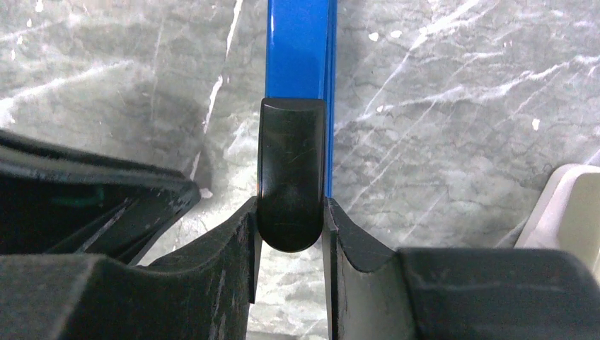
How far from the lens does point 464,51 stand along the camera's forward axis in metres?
0.151

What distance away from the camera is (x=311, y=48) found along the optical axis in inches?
4.71

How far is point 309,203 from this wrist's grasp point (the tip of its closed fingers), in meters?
0.030

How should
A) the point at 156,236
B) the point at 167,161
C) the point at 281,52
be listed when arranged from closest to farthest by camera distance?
the point at 281,52 → the point at 156,236 → the point at 167,161

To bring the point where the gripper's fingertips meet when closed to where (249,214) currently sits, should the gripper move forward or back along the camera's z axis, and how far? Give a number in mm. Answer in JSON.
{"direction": "back", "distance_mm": 29}

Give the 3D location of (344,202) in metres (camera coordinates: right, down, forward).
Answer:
(0.021, 0.019, 0.168)

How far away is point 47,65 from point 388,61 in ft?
0.594

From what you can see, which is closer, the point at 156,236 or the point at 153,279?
the point at 153,279

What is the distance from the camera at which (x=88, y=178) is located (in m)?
0.109

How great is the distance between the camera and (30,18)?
16.0 centimetres

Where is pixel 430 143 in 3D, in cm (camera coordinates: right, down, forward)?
(6.5, -1.3, 16.0)

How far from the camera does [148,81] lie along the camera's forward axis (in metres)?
0.162

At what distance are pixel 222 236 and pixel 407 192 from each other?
0.351ft

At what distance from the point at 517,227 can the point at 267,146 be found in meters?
0.144

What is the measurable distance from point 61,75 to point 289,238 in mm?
154

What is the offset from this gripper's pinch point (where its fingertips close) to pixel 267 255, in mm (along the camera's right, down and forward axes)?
(-16, 31, 27)

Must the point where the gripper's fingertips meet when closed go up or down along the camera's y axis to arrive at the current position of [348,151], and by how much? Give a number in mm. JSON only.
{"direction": "up", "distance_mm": 28}

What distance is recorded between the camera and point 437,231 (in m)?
0.168

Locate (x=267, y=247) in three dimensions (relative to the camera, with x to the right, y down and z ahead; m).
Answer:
(-0.022, 0.045, 0.175)

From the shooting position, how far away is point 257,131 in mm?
164

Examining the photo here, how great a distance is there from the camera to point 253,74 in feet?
0.521

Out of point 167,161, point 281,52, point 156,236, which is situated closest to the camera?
point 281,52

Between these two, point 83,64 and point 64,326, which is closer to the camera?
point 64,326

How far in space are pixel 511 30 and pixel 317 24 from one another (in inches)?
3.99

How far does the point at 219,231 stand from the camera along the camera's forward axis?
10.0cm

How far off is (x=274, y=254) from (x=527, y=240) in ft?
0.442
